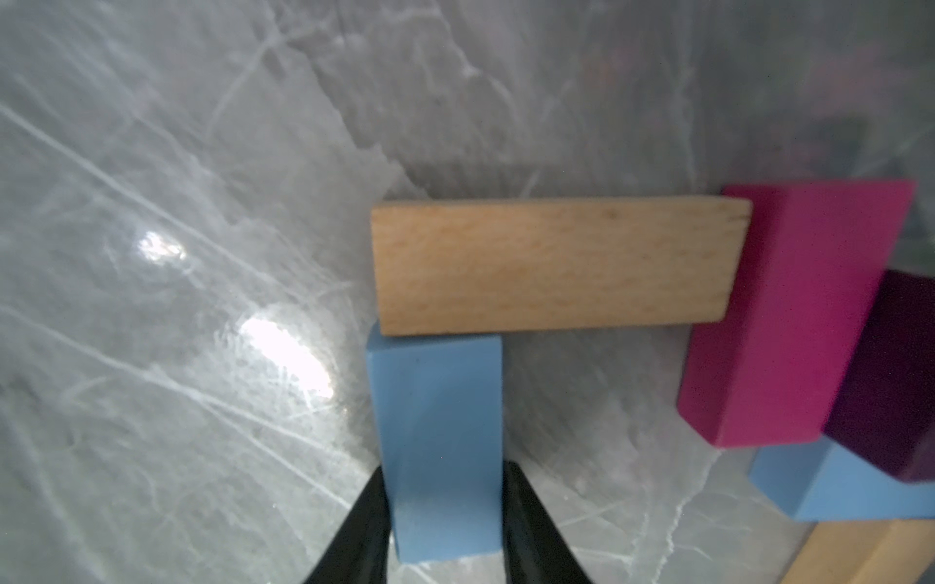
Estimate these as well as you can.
If you listed the objects in the order a Hebrew reader scans a line, which comes last, the light blue block at pixel column 436, row 378 or the magenta block at pixel column 767, row 359?
=> the light blue block
Viewing this image upside down (turned, not mirrored), which side of the light blue block at pixel column 436, row 378 is the magenta block at pixel column 767, row 359 on, right or left?
=> left
